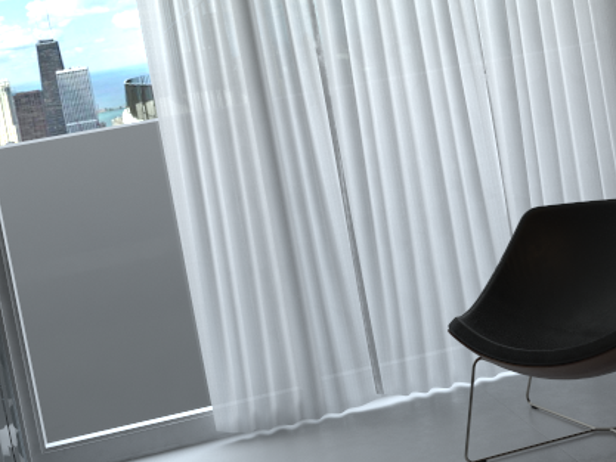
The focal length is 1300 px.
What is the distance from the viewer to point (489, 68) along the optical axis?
484 centimetres

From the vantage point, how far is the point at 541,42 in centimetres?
483

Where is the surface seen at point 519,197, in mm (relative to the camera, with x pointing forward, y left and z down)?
(4925, -805, -129)

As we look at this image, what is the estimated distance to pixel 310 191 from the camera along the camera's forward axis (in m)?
4.79

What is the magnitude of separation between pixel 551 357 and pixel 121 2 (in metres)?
2.06

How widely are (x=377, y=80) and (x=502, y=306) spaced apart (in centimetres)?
102

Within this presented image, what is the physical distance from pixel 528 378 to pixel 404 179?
2.91ft

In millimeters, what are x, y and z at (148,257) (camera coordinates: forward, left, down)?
(4844, 577, 93)

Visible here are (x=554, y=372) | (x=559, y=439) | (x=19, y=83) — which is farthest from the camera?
(x=19, y=83)

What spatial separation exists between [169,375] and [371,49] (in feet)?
4.63

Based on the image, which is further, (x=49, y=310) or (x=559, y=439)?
(x=49, y=310)

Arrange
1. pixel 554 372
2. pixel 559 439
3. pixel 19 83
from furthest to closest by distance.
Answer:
pixel 19 83 → pixel 559 439 → pixel 554 372

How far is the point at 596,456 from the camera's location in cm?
393

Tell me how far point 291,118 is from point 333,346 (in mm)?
855

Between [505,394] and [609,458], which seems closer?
[609,458]

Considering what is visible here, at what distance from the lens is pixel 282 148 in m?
4.79

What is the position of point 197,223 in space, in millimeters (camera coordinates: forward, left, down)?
(4730, 392, -29)

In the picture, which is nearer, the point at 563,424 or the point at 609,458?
the point at 609,458

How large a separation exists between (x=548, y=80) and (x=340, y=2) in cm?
88

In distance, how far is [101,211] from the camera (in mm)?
4798

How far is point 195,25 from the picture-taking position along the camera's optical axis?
4.70 metres

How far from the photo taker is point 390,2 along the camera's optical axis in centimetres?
475

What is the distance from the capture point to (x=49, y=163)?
15.6ft
